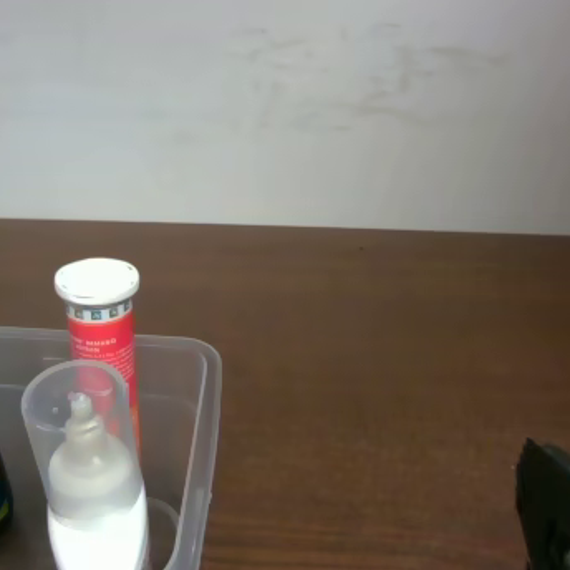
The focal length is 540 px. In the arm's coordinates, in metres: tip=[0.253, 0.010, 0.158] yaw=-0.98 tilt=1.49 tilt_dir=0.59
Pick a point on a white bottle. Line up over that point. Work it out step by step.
White bottle: at (98, 509)
Spot straight below the gripper: below the image
Offset right in the image ≈ -0.035 m
Offset up in the image ≈ 0.041 m
Image right, in the arm's axes = (cos(yaw), sin(yaw)) = (cos(-0.98), sin(-0.98)) = (0.557, -0.830)
Image up, in the arm's axes = (-sin(yaw), cos(yaw)) = (0.830, 0.557)
Move = offset right × image right + offset up × image up = -0.035 × (0.557, -0.830) + 0.041 × (0.830, 0.557) = (0.015, 0.052) m
Target = tip + move = (0.253, 0.010) + (0.015, 0.052) = (0.268, 0.062) m
Distance to move = √(0.015² + 0.052²) = 0.054 m
Lined up before moving (within 0.02 m)? 0.054 ≥ 0.02, so no
